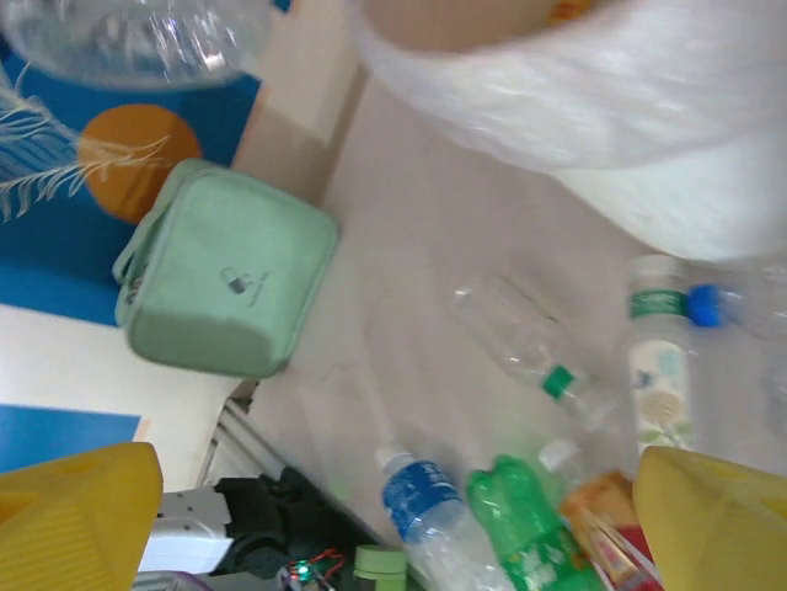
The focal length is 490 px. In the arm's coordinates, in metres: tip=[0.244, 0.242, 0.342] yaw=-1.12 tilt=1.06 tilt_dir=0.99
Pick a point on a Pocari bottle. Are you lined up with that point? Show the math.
Pocari bottle: pixel (446, 544)
Spot straight below the gripper: (726, 484)
Offset right in the picture ≈ -0.199 m
Offset up in the picture ≈ -0.048 m
Picture right, in the arm's axes = (cos(yaw), sin(yaw)) = (cos(-1.12), sin(-1.12)) = (0.436, -0.900)
Picture up, in the arm's axes = (-sin(yaw), cos(yaw)) = (0.900, 0.436)
Move = offset right × picture right + offset up × picture up = -0.199 × (0.436, -0.900) + (-0.048) × (0.900, 0.436) = (-0.130, 0.158) m
Goal = tip + move = (0.244, 0.242) + (-0.130, 0.158) = (0.114, 0.400) m
Distance to move = √((-0.130)² + 0.158²) = 0.205 m
Lined up (within 0.02 m)? 0.205 ≥ 0.02, so no
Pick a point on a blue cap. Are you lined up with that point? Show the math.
Blue cap: pixel (703, 310)
Spot straight below the gripper: (726, 484)
Offset right in the picture ≈ 0.016 m (measured in the arm's xy plane; from this camera angle, the point appears left of the landing spot)
Offset up in the picture ≈ 0.109 m
Picture right, in the arm's axes = (cos(yaw), sin(yaw)) = (cos(-1.12), sin(-1.12)) = (0.436, -0.900)
Picture up, in the arm's axes = (-sin(yaw), cos(yaw)) = (0.900, 0.436)
Move = offset right × picture right + offset up × picture up = 0.016 × (0.436, -0.900) + 0.109 × (0.900, 0.436) = (0.105, 0.033) m
Goal = tip + move = (0.244, 0.242) + (0.105, 0.033) = (0.349, 0.275) m
Distance to move = √(0.105² + 0.033²) = 0.110 m
Lined up (within 0.02 m)? 0.110 ≥ 0.02, so no
